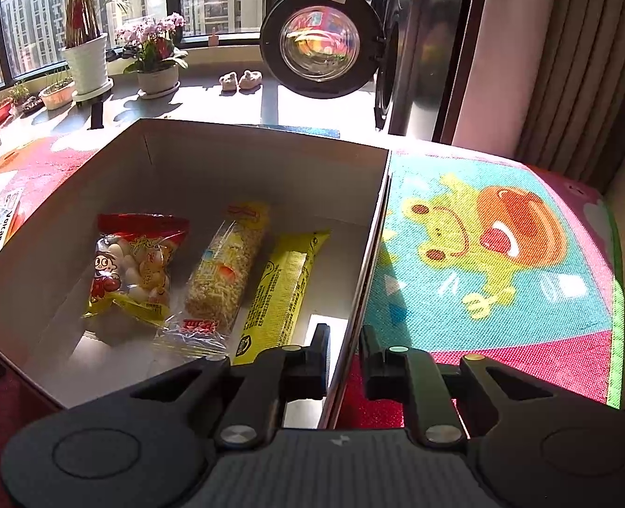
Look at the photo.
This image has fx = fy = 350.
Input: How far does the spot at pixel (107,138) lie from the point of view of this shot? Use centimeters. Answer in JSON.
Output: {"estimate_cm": 33.5}
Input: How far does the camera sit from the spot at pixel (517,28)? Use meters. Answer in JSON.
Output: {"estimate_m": 0.300}
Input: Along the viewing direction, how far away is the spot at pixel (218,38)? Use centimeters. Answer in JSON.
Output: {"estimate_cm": 191.2}
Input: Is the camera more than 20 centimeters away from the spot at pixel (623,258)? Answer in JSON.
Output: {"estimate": true}
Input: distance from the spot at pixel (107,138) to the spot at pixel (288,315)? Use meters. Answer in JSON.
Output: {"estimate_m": 0.321}
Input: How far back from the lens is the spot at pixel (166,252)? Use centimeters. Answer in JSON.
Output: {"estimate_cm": 20.6}
